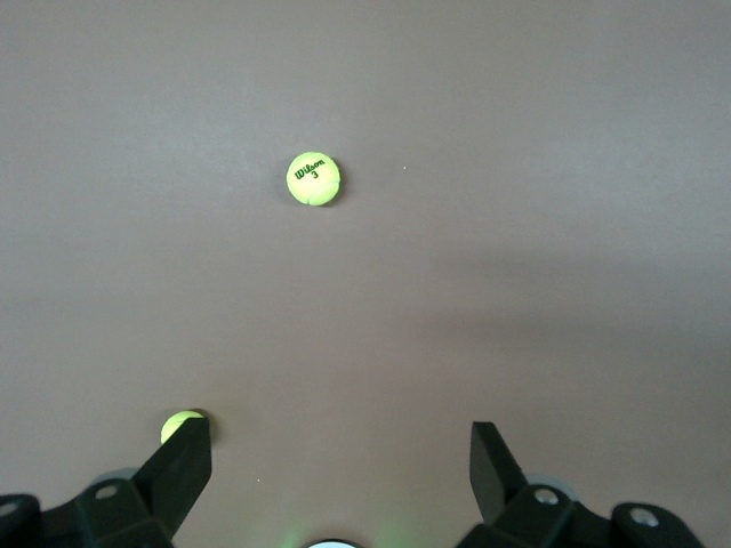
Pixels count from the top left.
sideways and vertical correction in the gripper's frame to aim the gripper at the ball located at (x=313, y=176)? It's 6.1 cm left and 15.7 cm up.
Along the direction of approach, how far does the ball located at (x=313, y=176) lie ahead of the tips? 41.2 cm.
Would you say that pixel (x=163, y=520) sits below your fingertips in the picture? Yes.
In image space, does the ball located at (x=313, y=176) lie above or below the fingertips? The ball located at (x=313, y=176) appears above the fingertips in the picture.
